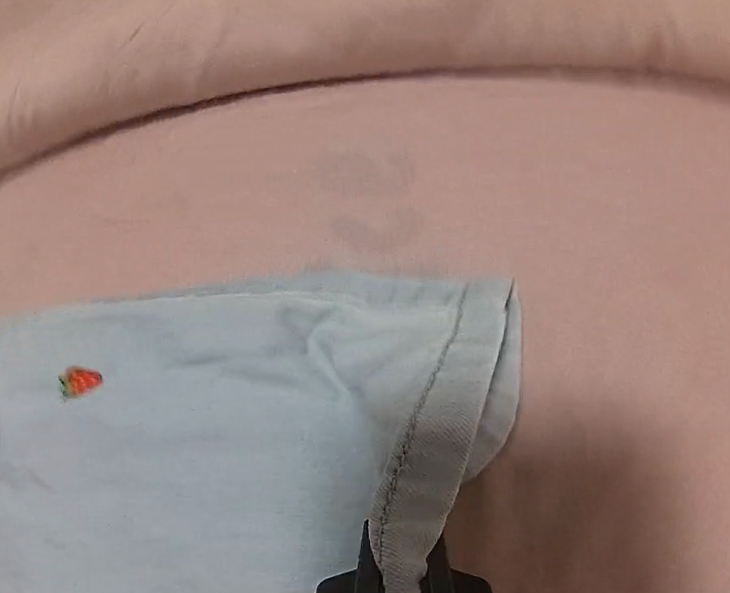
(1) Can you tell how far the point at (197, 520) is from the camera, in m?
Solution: 0.130 m
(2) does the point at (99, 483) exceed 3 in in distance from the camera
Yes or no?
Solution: Yes
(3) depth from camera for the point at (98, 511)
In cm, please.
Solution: 13.5 cm
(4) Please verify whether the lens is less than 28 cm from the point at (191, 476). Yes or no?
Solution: Yes
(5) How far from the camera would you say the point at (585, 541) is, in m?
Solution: 0.112 m
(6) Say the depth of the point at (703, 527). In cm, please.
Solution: 10.6 cm
